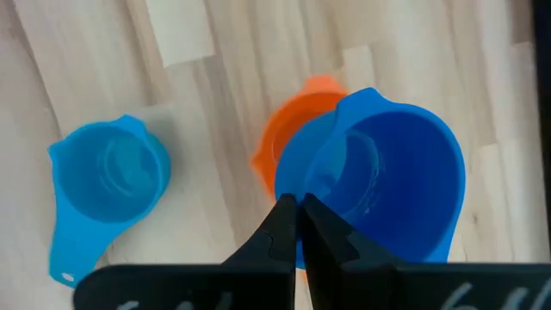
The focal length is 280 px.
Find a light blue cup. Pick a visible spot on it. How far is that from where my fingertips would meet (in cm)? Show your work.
Where the fingertips would meet: pixel (300, 204), depth ~ 10.9 cm
Light blue cup: pixel (109, 158), depth ~ 20.5 cm
Forward = object depth - fingertip depth = 20.5 - 10.9 = 9.6 cm
Right of the fingertips ~ -13.1 cm
Down from the fingertips ~ -1.7 cm
Distance = sqrt(forward**2 + right**2 + down**2) = sqrt(9.6**2 + (-13.1)**2 + (-1.7)**2) = 16.3 cm
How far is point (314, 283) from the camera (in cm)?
8.1
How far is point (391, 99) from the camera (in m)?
0.225
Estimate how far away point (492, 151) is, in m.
0.235
